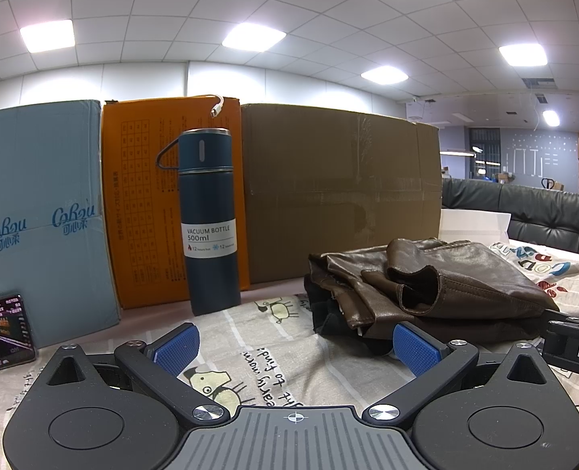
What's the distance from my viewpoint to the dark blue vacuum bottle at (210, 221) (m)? 0.307 m from the camera.
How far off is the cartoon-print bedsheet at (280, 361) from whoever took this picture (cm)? 21.0 cm or so.
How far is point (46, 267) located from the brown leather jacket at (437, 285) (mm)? ~377 mm
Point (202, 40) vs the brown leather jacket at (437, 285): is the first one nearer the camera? No.
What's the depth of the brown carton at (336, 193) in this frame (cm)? That's 46.5 cm.
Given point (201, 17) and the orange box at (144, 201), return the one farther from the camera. Point (201, 17) is deeper.
